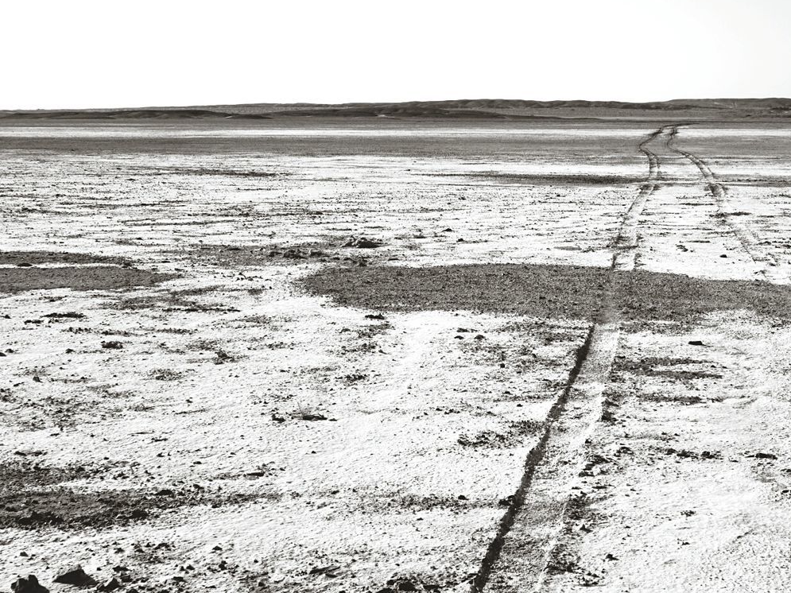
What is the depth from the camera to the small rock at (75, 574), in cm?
331.1
